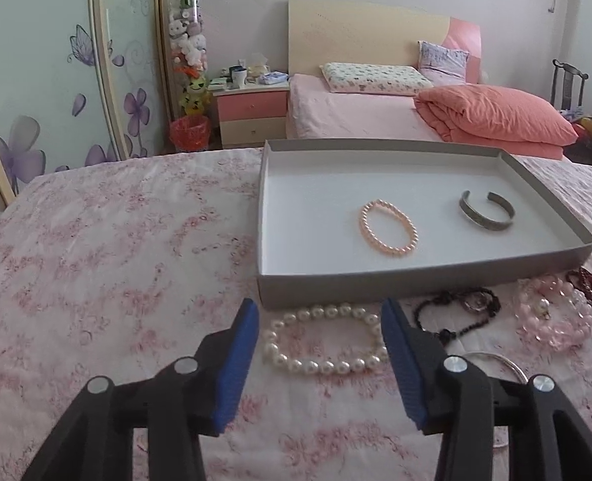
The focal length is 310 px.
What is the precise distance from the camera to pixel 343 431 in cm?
14.6

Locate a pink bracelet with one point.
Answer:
(389, 228)

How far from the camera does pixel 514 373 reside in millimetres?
157

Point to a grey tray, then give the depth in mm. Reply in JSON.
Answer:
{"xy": [423, 290], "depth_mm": 207}

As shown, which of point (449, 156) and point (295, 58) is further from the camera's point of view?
point (295, 58)

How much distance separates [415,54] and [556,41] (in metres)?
1.690

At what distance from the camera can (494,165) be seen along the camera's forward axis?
0.357m

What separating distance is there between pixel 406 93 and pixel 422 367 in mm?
1873

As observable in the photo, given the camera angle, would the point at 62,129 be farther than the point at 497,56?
No

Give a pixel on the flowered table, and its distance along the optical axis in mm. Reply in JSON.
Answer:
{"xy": [84, 264], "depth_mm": 242}

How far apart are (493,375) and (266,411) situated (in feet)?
0.479

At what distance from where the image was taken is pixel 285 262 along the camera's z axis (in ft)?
0.797

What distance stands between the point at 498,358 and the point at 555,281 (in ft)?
0.348

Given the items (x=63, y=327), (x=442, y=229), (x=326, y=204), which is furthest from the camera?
(x=326, y=204)

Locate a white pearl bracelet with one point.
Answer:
(326, 345)

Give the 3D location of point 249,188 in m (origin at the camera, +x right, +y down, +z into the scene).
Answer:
(-0.050, -0.055, 0.330)

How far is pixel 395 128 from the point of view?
1243 mm

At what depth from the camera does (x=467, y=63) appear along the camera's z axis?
5.956 feet

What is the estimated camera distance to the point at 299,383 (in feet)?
0.559

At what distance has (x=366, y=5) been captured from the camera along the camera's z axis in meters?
1.612

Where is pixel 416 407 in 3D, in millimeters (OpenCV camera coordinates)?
(30, 44, 68)
